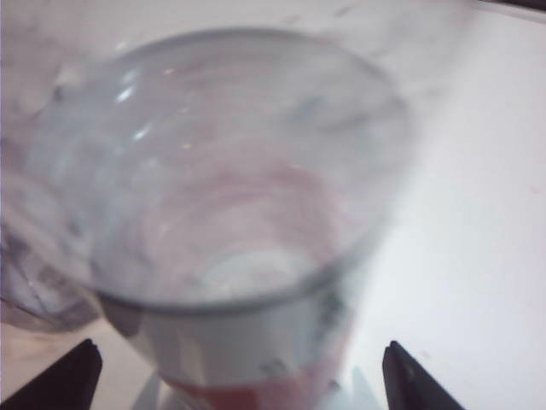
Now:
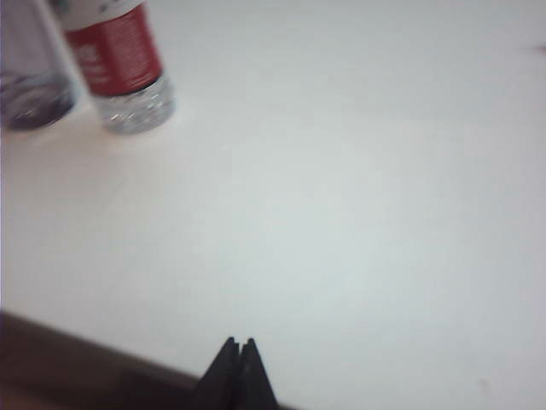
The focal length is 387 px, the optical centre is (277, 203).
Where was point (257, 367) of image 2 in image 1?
on the gripper
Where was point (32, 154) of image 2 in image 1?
out of view
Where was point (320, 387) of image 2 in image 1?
out of view
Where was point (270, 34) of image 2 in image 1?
[521, 170]
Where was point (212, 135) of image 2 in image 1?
out of view
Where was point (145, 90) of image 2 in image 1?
out of view
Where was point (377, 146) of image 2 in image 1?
out of view
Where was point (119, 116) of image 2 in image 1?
out of view
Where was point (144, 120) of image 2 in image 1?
out of view
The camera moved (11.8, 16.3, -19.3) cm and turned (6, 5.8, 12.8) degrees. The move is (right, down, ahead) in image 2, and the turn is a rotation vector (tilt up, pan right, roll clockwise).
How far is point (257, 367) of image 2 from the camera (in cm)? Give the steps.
In image 1: it moves with the camera, so can't triangulate
Depth ≈ 8.6 cm
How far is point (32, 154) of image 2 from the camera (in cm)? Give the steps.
In image 1: out of view, so can't triangulate
Depth ≈ 32.0 cm
